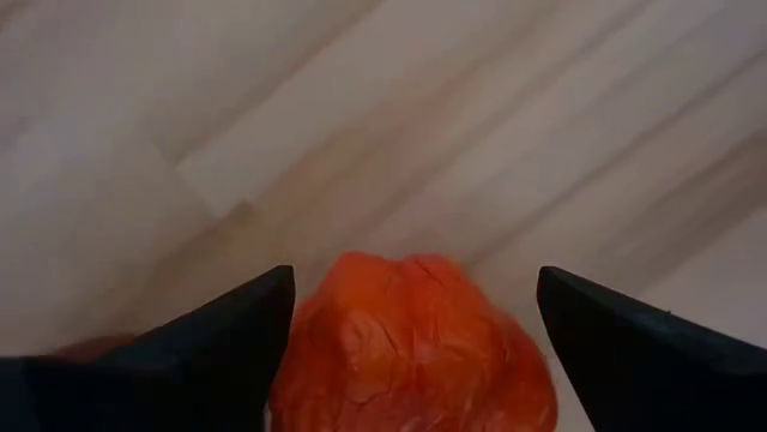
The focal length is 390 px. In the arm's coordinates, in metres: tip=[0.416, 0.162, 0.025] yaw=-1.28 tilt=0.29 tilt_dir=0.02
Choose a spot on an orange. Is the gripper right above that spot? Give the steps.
Orange: at (408, 342)
Where the gripper would land: (422, 287)
Offset right in the image ≈ -0.007 m
Offset up in the image ≈ -0.008 m
Image right, in the arm's axes = (cos(yaw), sin(yaw)) = (cos(-1.28), sin(-1.28)) = (0.287, -0.958)
Image up, in the arm's axes = (-sin(yaw), cos(yaw)) = (0.958, 0.287)
Move = offset right * image right + offset up * image up = -0.007 * (0.287, -0.958) + (-0.008) * (0.958, 0.287) = (-0.010, 0.004) m
Target = tip + move = (0.416, 0.162) + (-0.010, 0.004) = (0.406, 0.166) m
Length of the move = sqrt((-0.010)^2 + 0.004^2) = 0.011 m
Lined up (within 0.02 m)? 0.011 < 0.02, so yes
